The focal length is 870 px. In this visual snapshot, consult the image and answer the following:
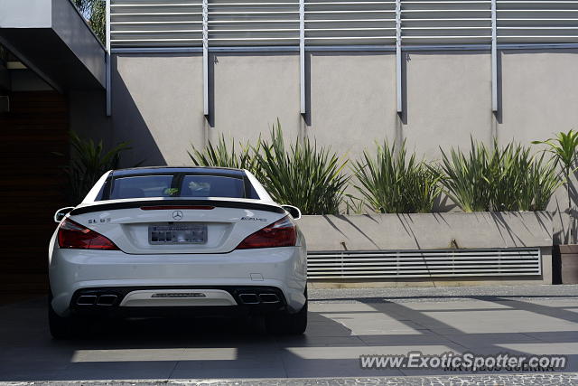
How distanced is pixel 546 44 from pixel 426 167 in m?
2.78

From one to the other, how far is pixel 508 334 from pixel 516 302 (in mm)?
2904

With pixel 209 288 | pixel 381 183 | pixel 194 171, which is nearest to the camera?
pixel 209 288

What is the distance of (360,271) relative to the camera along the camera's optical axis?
11.5 metres

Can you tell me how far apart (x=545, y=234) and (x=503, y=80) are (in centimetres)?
288

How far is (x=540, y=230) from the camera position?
38.2 feet

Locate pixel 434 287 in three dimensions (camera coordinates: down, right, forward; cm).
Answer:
(124, 190, 1138)

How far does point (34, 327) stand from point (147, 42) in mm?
6881

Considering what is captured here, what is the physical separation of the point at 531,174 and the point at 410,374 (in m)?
7.83

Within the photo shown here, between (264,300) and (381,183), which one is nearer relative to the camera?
(264,300)

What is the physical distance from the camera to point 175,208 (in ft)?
18.8

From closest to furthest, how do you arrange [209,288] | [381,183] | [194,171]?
[209,288], [194,171], [381,183]

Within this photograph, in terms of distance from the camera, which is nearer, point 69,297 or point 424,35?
point 69,297

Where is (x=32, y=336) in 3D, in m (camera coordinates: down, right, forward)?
(1.10, -1.95, 6.66)

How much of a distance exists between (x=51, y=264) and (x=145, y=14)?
319 inches

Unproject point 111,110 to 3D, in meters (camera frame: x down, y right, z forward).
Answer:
(-1.23, -2.66, 13.08)

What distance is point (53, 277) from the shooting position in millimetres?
5848

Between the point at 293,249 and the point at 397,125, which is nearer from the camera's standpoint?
the point at 293,249

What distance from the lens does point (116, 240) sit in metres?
5.65

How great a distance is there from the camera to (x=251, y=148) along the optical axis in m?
13.1

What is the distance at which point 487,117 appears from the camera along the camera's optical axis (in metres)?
13.3

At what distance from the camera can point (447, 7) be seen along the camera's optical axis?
1355cm

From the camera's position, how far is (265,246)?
226 inches
